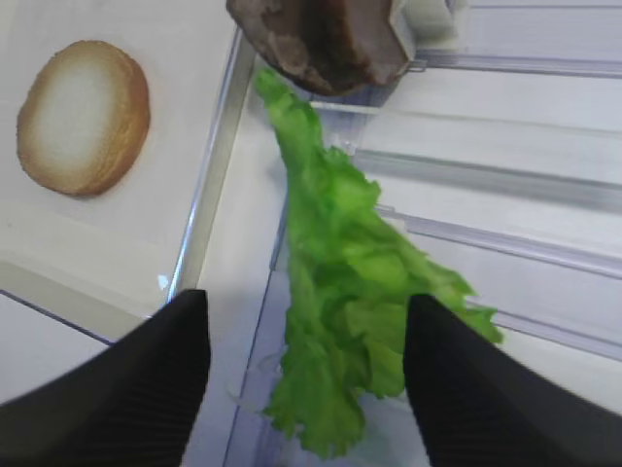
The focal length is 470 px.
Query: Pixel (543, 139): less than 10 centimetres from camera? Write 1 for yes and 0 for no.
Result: 0
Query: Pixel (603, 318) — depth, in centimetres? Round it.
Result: 17
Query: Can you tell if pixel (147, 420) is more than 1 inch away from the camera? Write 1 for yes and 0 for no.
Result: 1
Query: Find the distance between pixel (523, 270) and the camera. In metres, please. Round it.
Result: 0.18
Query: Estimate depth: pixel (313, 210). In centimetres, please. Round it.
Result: 12
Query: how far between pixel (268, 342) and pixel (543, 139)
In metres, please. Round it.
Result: 0.15
